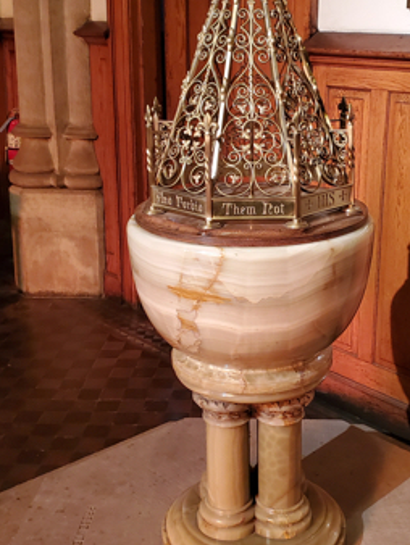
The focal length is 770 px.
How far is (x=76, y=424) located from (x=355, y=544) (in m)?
1.51

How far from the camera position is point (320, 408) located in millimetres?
3406

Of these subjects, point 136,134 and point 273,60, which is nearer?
point 273,60

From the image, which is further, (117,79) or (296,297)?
(117,79)

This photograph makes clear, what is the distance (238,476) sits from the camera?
80.3 inches

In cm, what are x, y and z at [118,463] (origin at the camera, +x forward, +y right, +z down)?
(256, -28, 62)

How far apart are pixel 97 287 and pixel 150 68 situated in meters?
1.42

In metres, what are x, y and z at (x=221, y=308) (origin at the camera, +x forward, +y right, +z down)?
(1.68, 0.04, 0.08)

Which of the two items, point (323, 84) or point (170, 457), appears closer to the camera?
point (170, 457)

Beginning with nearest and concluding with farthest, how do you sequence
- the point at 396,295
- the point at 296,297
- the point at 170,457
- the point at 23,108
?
the point at 296,297 < the point at 170,457 < the point at 396,295 < the point at 23,108

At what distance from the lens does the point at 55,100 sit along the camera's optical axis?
15.2 ft

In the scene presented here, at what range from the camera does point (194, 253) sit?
1660 mm

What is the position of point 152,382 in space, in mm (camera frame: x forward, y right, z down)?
(3684, -246, 521)

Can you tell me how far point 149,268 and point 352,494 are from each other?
1090mm

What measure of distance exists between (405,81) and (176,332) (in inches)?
62.0

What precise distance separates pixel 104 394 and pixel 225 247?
6.88 feet

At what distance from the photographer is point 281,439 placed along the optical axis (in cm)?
200

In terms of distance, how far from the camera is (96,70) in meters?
4.58

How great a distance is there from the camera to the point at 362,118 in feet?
9.95

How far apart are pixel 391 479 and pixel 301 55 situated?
138cm

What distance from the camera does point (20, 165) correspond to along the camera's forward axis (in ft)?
15.7

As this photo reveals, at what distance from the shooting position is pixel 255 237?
65.2 inches

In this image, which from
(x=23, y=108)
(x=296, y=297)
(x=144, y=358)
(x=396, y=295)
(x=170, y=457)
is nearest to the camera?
(x=296, y=297)
